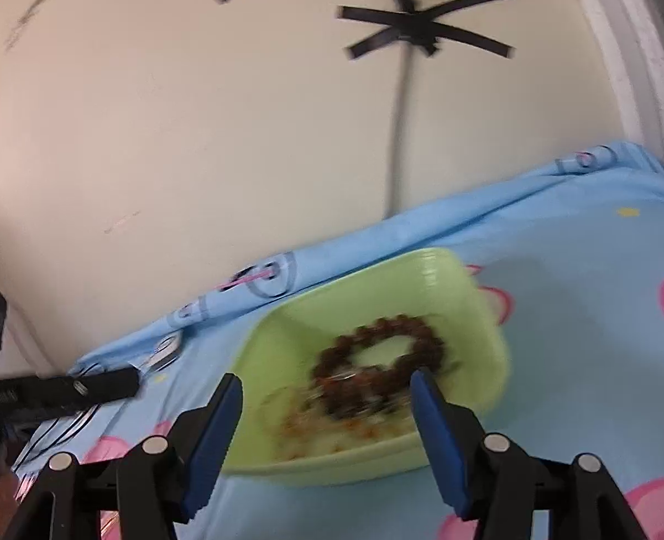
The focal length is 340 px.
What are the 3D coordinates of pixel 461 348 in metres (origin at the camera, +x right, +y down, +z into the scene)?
(0.081, 0.048, 0.198)

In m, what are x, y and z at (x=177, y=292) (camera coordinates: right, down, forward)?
(-0.252, 0.035, 0.515)

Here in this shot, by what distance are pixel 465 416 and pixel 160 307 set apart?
56.1 cm

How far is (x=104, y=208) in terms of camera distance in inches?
18.22

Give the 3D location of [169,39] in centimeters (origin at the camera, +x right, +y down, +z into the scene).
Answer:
(-21.2, -31.3, 34.0)

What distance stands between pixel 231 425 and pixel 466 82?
0.406m

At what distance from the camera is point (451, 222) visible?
0.363 metres

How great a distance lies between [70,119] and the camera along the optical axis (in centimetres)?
39.5

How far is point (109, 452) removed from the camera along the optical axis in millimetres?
292

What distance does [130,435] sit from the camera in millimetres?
309

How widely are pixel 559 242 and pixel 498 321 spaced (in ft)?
0.368

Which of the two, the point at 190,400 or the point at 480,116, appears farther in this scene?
the point at 480,116

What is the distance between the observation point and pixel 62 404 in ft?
0.423

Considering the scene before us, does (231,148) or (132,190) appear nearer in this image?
(231,148)

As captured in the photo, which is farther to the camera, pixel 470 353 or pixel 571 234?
pixel 571 234

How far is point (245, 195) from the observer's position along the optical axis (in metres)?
0.432

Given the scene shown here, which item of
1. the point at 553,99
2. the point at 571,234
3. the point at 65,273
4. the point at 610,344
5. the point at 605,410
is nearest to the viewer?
the point at 605,410

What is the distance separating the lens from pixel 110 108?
0.387m

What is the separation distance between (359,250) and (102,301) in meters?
0.505

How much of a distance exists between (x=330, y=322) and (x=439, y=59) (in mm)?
318

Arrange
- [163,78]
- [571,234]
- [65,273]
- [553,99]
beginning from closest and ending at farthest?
[571,234]
[553,99]
[163,78]
[65,273]

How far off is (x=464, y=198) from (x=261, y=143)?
0.251 m

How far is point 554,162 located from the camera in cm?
32.9
